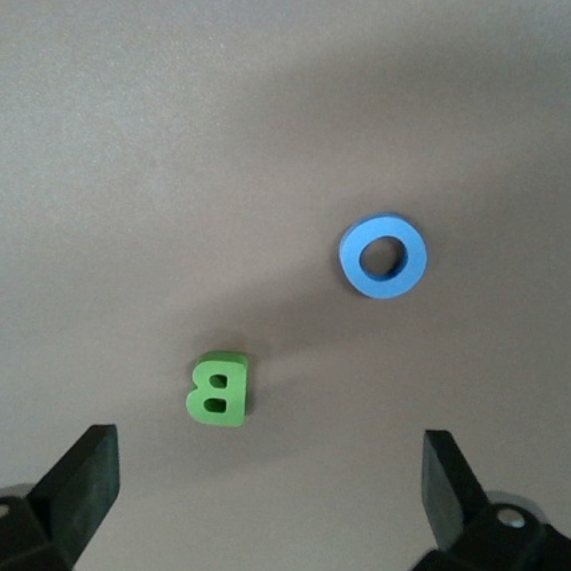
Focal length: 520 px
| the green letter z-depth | 219 mm |
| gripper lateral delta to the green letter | left: 26 mm |
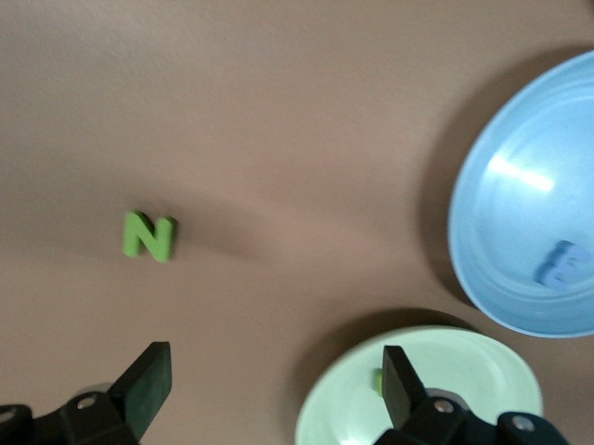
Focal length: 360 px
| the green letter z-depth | 241 mm |
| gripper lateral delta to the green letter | left: 98 mm |
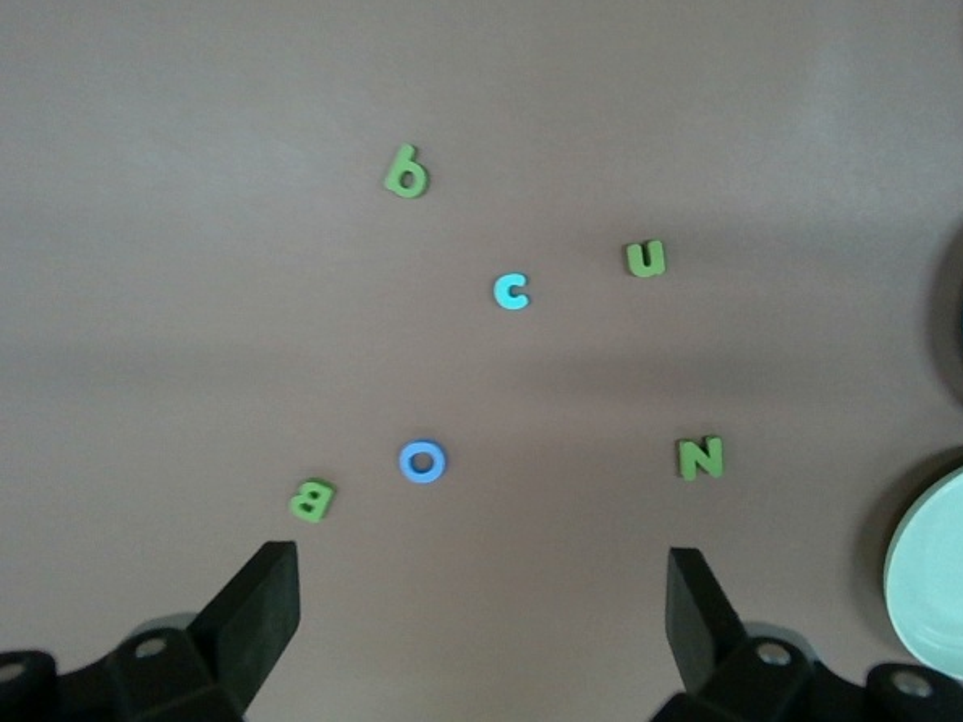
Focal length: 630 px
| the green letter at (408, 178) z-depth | 424 mm |
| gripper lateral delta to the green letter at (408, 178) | left: 67 mm |
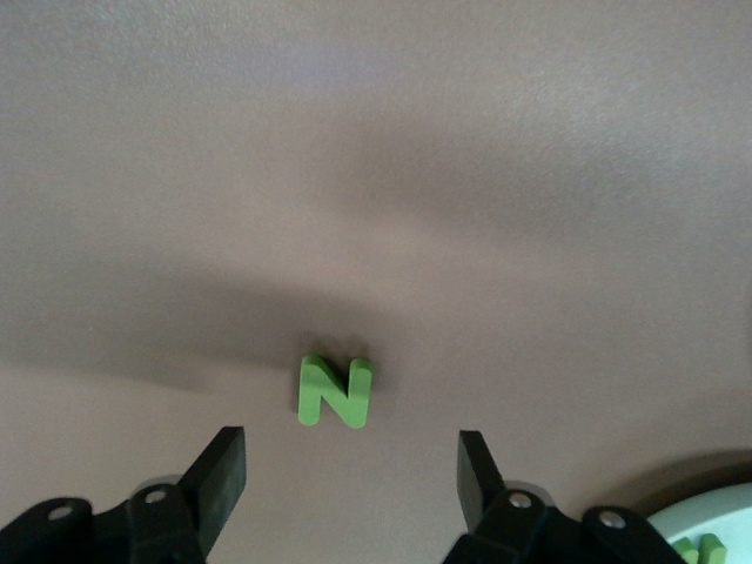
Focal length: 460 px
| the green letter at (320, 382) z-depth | 190 mm |
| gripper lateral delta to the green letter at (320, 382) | left: 15 mm |
